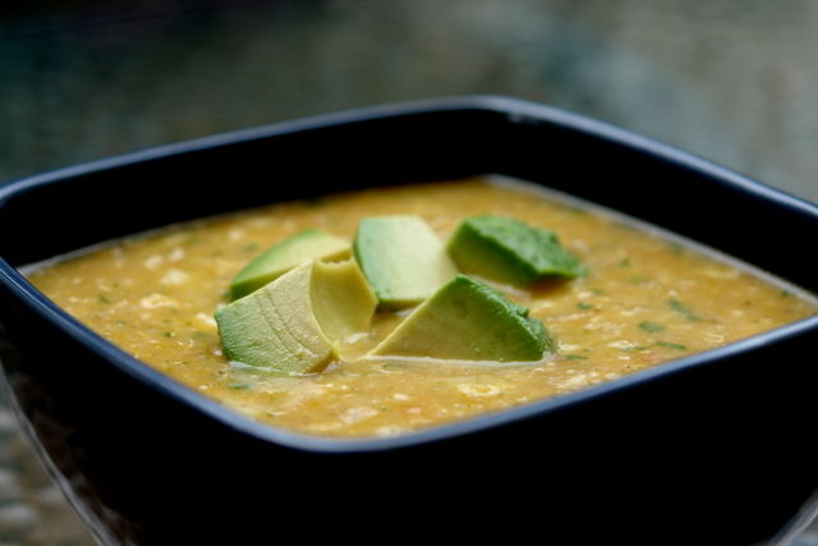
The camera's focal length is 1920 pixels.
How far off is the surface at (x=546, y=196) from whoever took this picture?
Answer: 387 millimeters.
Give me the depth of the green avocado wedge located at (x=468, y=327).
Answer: 305 millimeters.
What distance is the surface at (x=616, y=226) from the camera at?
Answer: 369 millimeters.
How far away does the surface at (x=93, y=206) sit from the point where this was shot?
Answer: 355 millimeters.
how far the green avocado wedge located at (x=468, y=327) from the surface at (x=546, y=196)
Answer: 88 millimeters.
